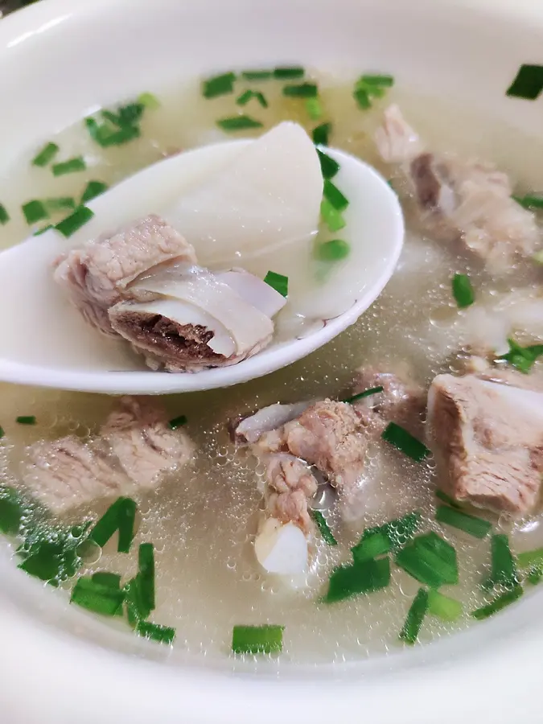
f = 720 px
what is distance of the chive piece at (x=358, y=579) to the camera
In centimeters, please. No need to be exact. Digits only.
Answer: 12
